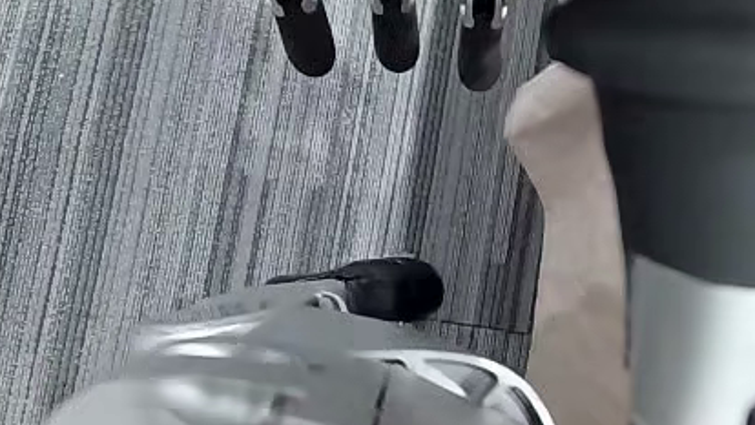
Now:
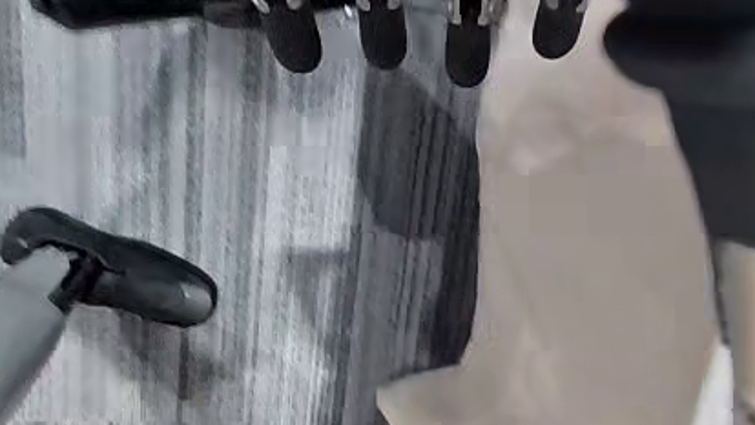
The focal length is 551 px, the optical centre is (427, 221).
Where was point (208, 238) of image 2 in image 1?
out of view
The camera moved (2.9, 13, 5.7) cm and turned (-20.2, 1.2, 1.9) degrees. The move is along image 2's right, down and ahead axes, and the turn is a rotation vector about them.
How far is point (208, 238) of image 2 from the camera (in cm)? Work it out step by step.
Match in image 1: out of view, so can't triangulate
Estimated depth ≈ 63.0 cm
